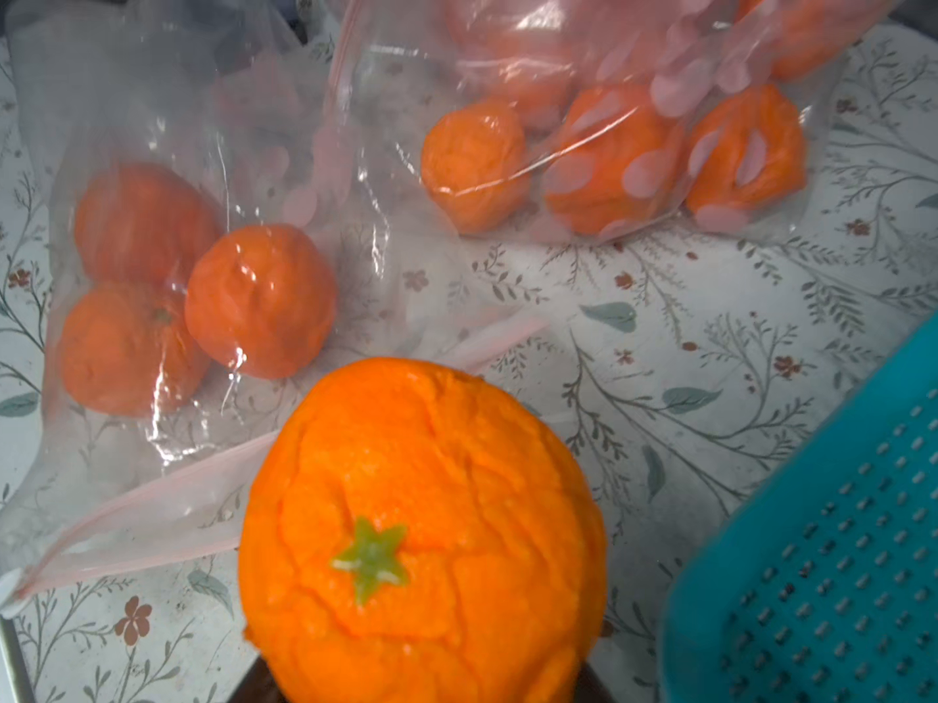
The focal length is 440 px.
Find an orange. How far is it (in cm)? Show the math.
Pixel: (425, 546)
Endpoints: (252, 486), (587, 653)
Apparent span = sqrt((587 - 252)^2 + (653 - 486)^2) = 374 px
Physical span ≈ 5.7 cm
Distance = focal length * physical span / apparent span = 440 * 5.7 / 374 = 6.7 cm
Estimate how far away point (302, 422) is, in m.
0.076
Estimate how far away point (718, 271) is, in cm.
27.4
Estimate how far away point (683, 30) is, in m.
0.218
